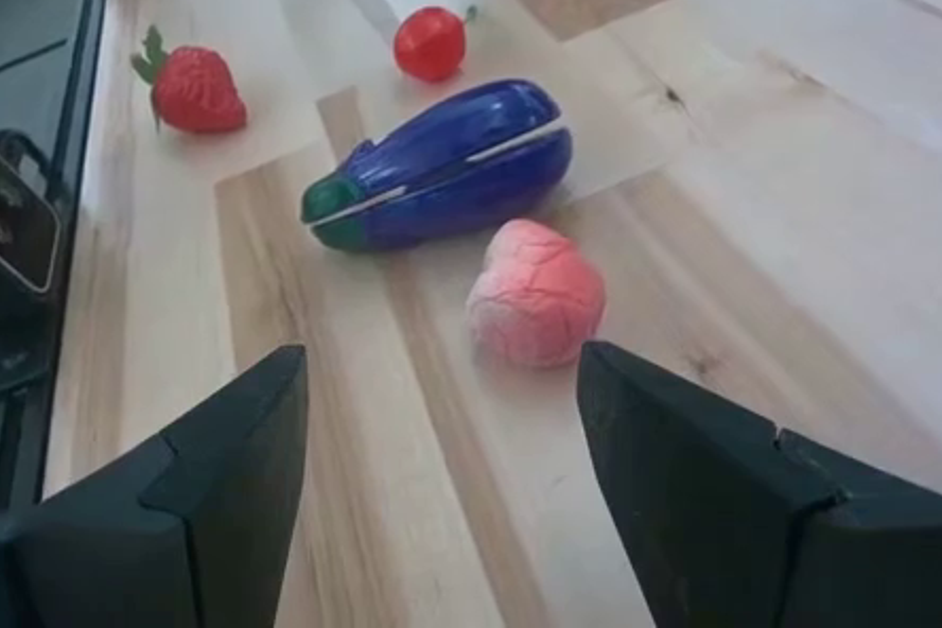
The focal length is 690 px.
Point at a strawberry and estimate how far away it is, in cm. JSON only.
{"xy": [196, 100], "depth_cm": 25.3}
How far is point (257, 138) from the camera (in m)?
0.254
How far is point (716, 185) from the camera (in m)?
0.175
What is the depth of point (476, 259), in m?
0.181
